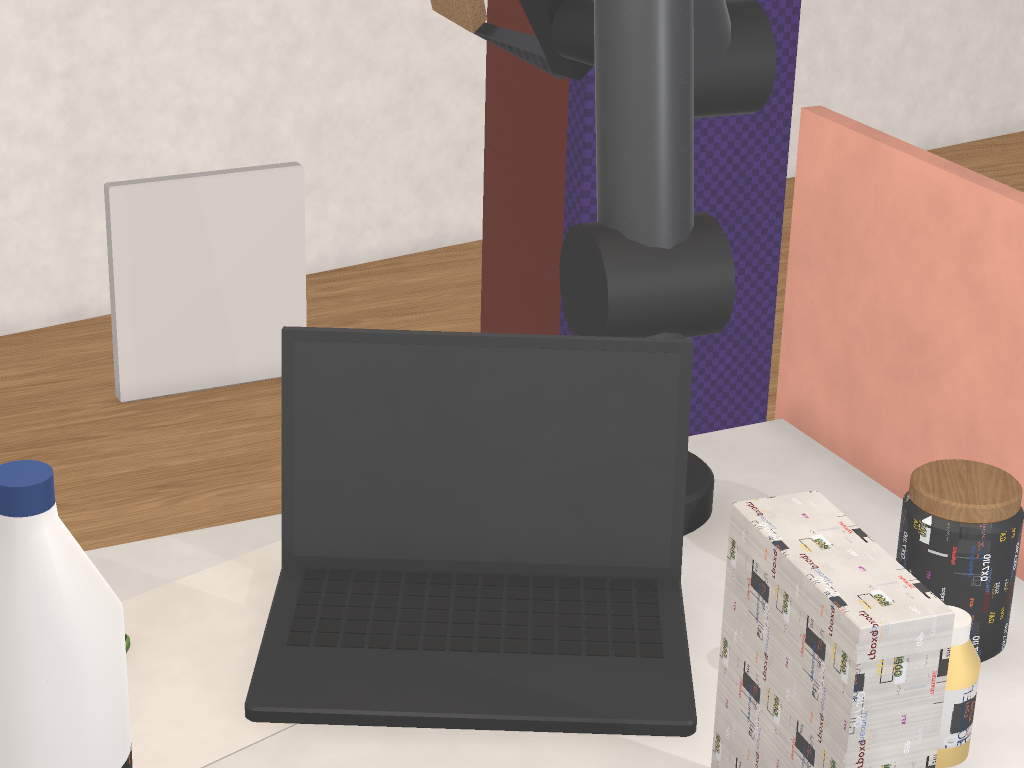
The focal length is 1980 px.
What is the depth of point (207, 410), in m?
3.940
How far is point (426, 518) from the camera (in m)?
1.477
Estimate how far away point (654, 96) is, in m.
1.470
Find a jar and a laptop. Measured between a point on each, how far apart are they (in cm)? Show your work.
Jar: at (965, 542), depth ≈ 136.0 cm
Laptop: at (480, 534), depth ≈ 147.9 cm
Difference across the image ≈ 33.5 cm
Depth difference = 147.9 - 136.0 = 11.9 cm
Straight-line distance = sqrt(difference across the image^2 + depth difference^2) = sqrt(33.5^2 + 11.9^2) = 35.6 cm
